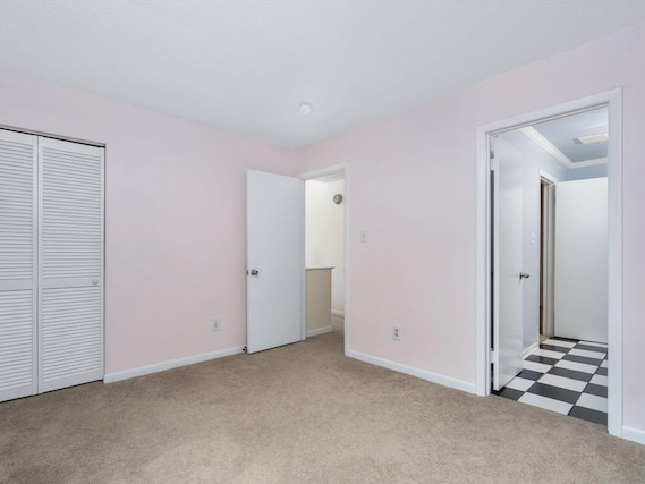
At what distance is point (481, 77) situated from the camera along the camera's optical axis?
2.59 m

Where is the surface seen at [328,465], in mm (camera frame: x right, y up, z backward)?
(27, -1153, -1756)

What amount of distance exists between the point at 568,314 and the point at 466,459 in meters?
3.43

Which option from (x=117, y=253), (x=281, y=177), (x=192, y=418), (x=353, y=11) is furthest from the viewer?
(x=281, y=177)

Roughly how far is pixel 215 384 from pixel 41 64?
2.69 m

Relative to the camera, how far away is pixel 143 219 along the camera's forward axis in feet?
9.98

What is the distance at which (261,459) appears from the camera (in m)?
1.79

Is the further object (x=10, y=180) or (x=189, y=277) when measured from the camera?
(x=189, y=277)

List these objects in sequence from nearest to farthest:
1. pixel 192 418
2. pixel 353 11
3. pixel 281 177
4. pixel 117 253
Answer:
1. pixel 353 11
2. pixel 192 418
3. pixel 117 253
4. pixel 281 177

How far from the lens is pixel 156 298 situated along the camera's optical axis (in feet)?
10.2

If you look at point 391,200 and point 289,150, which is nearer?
point 391,200

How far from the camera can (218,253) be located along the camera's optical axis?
3.58 m

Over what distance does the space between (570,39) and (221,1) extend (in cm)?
206

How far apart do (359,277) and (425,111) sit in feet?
5.49

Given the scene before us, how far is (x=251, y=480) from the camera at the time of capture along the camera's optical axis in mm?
1627

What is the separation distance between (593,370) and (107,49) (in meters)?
4.70

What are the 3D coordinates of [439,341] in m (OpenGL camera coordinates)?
(0.97, -0.84, -2.89)

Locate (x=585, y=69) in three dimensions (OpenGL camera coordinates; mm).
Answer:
(1642, 1079, -2194)

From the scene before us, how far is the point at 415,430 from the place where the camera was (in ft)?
6.94

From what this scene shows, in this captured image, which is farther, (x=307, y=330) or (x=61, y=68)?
(x=307, y=330)

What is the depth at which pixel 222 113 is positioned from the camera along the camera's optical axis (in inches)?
125

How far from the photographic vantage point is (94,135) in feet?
9.05

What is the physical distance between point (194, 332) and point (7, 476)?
1792 mm
